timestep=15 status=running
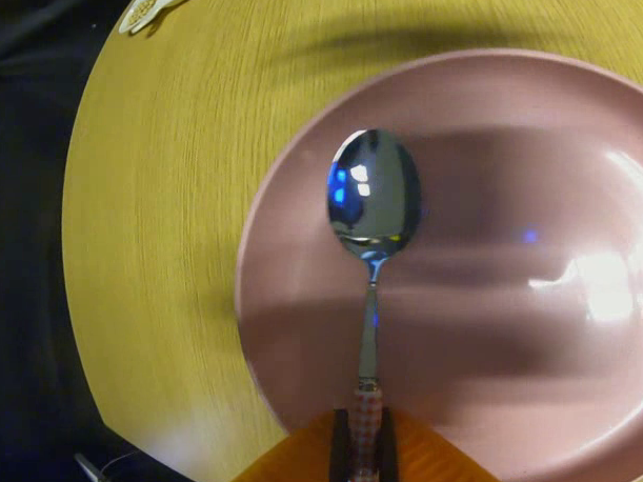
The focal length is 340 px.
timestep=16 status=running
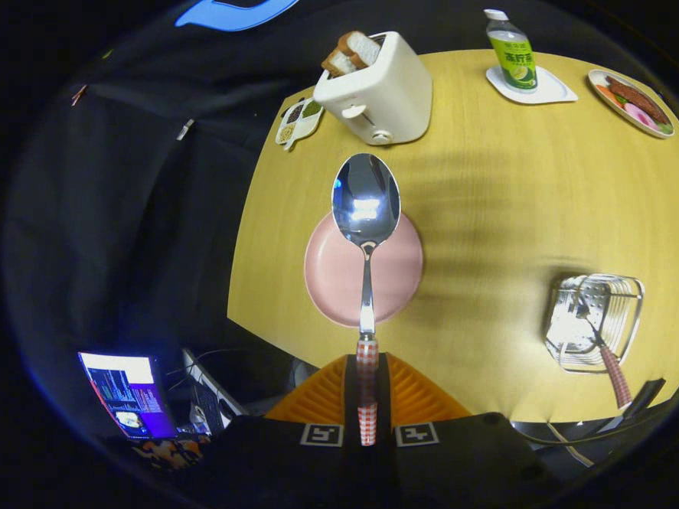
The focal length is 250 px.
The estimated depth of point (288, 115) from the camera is six hundred thirty-six millimetres.
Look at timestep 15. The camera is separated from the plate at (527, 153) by one hundred thirteen millimetres.
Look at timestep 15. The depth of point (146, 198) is two hundred thirty-eight millimetres.
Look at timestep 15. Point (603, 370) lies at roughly ninety-six millimetres from the camera.
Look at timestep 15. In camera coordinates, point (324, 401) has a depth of one hundred thirty-seven millimetres.
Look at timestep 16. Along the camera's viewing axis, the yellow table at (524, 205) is two hundred forty-eight millimetres out.
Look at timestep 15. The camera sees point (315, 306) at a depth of one hundred forty-five millimetres.
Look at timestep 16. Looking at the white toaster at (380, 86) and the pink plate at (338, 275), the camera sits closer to the white toaster.
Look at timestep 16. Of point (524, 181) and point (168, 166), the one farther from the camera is point (168, 166).
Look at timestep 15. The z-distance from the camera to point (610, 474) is seventy millimetres.
